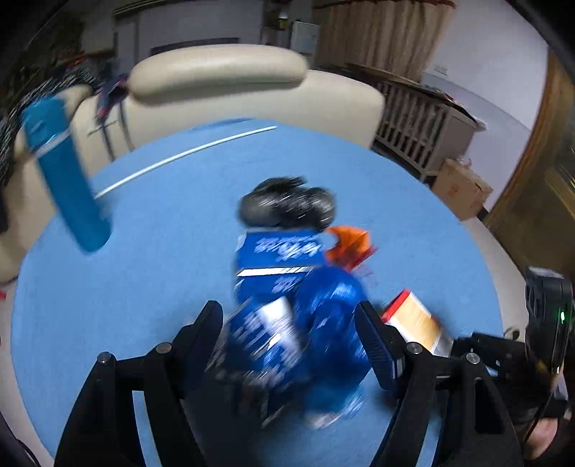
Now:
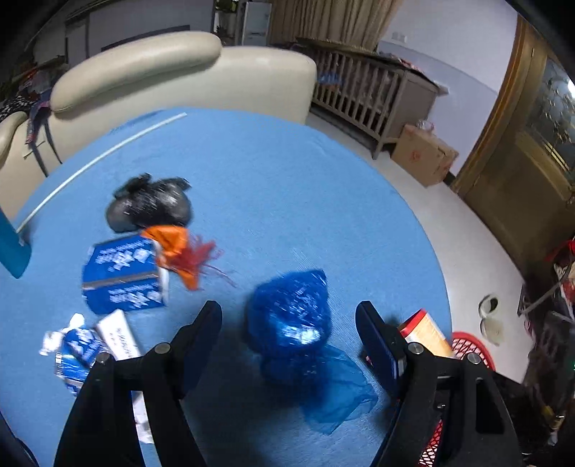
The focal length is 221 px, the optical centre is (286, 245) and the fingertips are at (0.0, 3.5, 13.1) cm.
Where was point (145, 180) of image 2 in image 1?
[295, 183]
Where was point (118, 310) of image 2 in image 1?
[283, 298]
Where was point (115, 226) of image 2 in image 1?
[254, 220]
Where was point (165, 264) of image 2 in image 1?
[330, 260]
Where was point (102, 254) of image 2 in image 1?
[260, 243]
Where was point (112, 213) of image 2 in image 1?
[254, 207]
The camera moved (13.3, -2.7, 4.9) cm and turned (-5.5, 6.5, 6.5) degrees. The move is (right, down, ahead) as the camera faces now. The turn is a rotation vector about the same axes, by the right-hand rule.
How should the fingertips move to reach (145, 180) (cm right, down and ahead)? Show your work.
Same point in image 1: (295, 183)
Lens distortion: too large to triangulate
Depth ≈ 20.8 cm
Right of the camera ≈ -16.1 cm
Down from the camera ≈ -7.6 cm
From the fingertips = (right, down, depth) − fingertips = (-16.1, -7.6, 20.8) − (0.0, 3.5, 13.1) = (-16.1, -11.1, 7.7) cm
Between the fingers? no
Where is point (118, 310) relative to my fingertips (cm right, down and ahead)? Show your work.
Same point in image 1: (283, 298)
Lens distortion: too large to triangulate
Depth ≈ 15.9 cm
Right of the camera ≈ -16.0 cm
Down from the camera ≈ 6.2 cm
From the fingertips = (right, down, depth) − fingertips = (-16.0, 6.2, 15.9) − (0.0, 3.5, 13.1) = (-16.0, 2.7, 2.8) cm
Between the fingers? no
